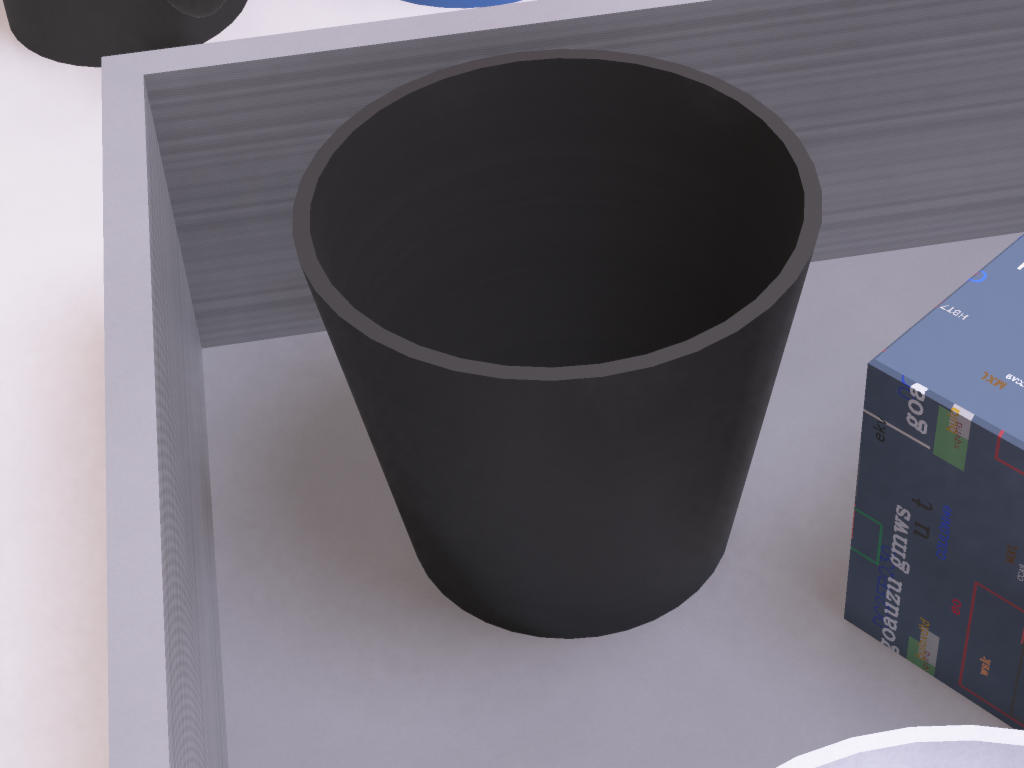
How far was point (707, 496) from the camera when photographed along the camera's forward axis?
0.355 metres

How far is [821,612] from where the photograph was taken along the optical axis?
0.378 meters

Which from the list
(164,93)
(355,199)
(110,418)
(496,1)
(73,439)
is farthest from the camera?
(496,1)

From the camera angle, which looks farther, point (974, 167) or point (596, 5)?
point (974, 167)

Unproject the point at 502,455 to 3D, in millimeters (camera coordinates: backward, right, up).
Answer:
(-331, -2, -12)

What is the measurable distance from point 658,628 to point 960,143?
0.133 meters

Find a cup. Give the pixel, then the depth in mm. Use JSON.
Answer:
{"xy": [562, 271], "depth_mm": 401}

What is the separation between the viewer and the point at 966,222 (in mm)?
450

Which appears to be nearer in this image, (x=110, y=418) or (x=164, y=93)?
(x=110, y=418)

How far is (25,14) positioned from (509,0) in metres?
0.127

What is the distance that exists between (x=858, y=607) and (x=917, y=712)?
0.87 inches

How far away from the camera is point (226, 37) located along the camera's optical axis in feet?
1.755

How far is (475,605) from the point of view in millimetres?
377

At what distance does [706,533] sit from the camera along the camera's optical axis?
1.203ft

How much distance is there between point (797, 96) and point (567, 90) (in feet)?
0.208

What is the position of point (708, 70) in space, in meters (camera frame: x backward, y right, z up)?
(-0.412, 0.040, 0.064)

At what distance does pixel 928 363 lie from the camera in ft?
1.080

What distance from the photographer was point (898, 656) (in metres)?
0.369
